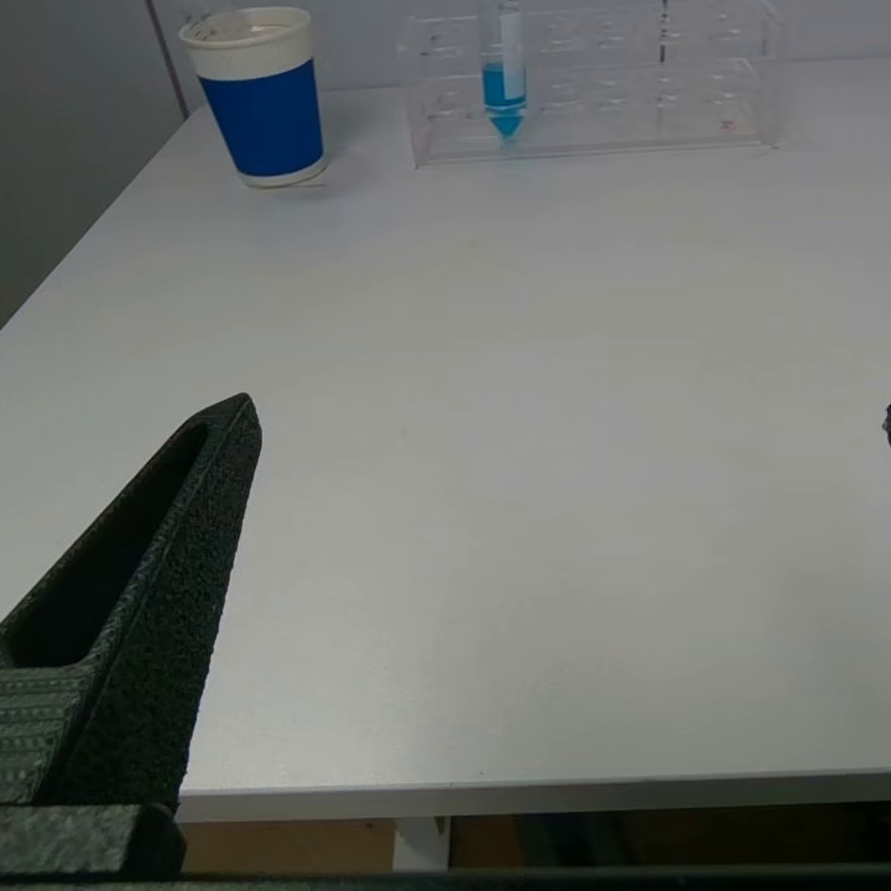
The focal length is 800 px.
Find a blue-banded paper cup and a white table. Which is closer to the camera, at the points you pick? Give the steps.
Blue-banded paper cup: at (262, 92), depth ≈ 47.5 cm
White table: at (541, 470), depth ≈ 30.1 cm
Comparison: 30.1 < 47.5
Closer to the camera: white table
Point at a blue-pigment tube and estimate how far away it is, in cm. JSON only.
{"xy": [504, 74], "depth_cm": 51.0}
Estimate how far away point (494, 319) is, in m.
0.38
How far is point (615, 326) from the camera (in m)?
0.37
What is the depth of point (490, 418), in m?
0.33
